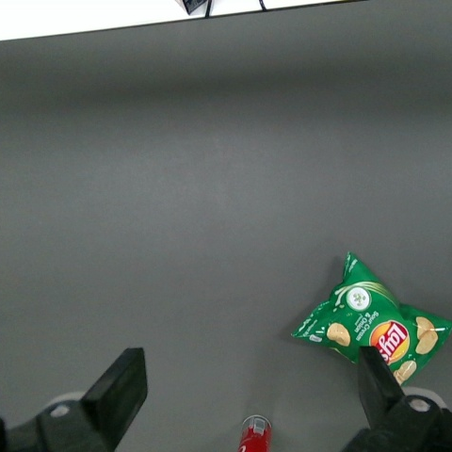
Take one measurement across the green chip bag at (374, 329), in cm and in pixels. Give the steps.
Actual span: about 18.1 cm
Edge pixels: (329, 298), (424, 364)
Span in pixels = sqrt((424 - 329)^2 + (364 - 298)^2) = 116 px
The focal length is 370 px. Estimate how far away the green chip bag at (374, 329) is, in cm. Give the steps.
Distance from the camera = focal length * actual span / span in pixels = 370 * 18.1 / 116 = 57.7 cm
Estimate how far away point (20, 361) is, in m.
0.64
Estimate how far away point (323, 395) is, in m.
0.64
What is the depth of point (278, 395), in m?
0.64
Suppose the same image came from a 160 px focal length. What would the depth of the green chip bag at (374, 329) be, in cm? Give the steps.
Distance from the camera = focal length * actual span / span in pixels = 160 * 18.1 / 116 = 25.0 cm
